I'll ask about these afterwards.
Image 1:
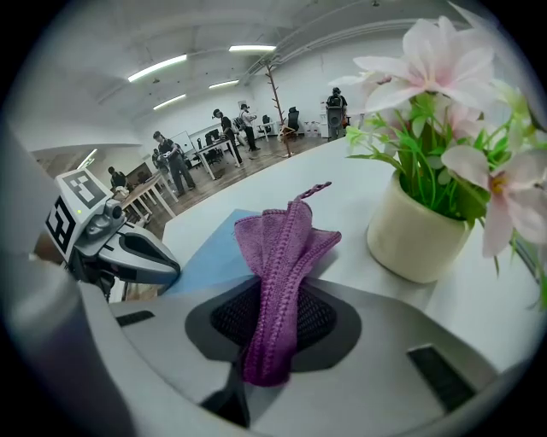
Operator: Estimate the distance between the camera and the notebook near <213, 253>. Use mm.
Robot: 172
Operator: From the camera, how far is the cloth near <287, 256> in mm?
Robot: 98
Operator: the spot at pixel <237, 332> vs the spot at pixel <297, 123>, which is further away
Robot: spot at pixel <297, 123>
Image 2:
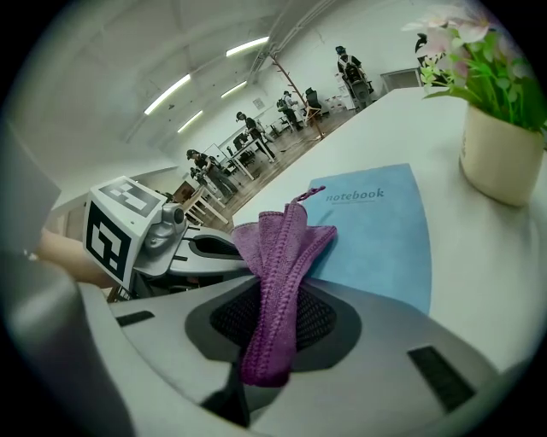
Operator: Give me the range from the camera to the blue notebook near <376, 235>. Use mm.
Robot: 101
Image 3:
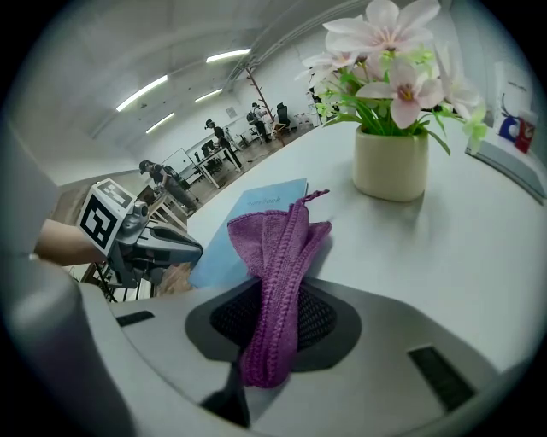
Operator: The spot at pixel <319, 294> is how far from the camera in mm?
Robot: 69
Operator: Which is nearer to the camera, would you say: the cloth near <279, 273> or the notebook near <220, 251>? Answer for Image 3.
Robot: cloth
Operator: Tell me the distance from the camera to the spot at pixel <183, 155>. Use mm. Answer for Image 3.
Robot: 4466
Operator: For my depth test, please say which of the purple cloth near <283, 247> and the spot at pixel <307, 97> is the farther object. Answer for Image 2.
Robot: spot at pixel <307, 97>
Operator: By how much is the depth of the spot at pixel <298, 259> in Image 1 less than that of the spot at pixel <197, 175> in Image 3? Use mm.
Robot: 4745
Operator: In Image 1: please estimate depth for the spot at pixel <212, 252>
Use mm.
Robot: 174
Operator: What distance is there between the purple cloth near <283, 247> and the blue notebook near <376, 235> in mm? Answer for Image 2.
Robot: 87
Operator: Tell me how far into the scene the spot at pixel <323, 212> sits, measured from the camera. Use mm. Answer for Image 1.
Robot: 196
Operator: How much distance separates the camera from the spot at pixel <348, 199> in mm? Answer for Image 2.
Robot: 146
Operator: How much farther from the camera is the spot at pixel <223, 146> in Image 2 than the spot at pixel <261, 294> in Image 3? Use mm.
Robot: 4881
